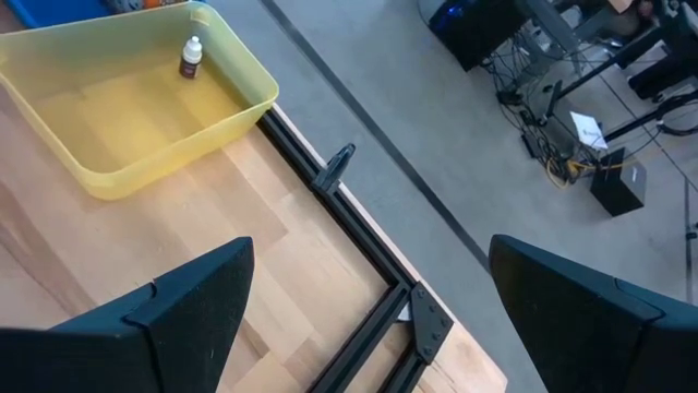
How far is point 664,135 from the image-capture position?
3.241m

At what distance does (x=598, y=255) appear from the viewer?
2207 mm

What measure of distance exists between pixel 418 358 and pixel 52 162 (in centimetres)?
36.6

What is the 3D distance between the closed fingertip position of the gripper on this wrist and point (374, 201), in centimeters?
143.7

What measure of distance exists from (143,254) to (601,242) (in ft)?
8.971

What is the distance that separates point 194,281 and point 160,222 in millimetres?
260

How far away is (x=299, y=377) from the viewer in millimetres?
304

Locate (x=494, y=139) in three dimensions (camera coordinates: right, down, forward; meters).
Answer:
(0.939, -0.347, 2.230)

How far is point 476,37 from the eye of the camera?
2306 mm

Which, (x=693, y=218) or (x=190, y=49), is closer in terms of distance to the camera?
(x=190, y=49)

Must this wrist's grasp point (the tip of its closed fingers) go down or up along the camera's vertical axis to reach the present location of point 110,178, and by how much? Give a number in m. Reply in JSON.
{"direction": "up", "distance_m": 0.030}

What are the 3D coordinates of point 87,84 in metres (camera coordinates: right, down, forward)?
(-0.236, -0.100, 0.320)

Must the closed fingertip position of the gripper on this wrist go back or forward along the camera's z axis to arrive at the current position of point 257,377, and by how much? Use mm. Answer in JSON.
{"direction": "forward", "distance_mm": 180}

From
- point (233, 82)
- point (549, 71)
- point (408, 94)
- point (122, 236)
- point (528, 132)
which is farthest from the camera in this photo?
point (549, 71)

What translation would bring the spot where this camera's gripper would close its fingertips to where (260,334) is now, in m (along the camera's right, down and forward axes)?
(-0.084, 0.102, 0.194)

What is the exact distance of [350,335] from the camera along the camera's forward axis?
0.341 metres

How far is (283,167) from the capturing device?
0.387 m

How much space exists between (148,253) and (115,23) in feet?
0.638

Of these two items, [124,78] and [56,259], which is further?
[124,78]

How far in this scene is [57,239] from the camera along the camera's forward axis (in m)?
0.261

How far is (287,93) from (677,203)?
3.673 m

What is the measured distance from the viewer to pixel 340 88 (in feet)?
5.762

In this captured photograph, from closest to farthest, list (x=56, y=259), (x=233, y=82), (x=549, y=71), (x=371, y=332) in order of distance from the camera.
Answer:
(x=56, y=259) < (x=371, y=332) < (x=233, y=82) < (x=549, y=71)

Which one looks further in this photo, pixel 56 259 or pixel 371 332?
pixel 371 332

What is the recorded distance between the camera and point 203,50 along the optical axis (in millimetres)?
381

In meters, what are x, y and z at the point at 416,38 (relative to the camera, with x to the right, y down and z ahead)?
(0.460, -1.017, 2.312)

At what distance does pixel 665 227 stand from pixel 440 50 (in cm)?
236.5
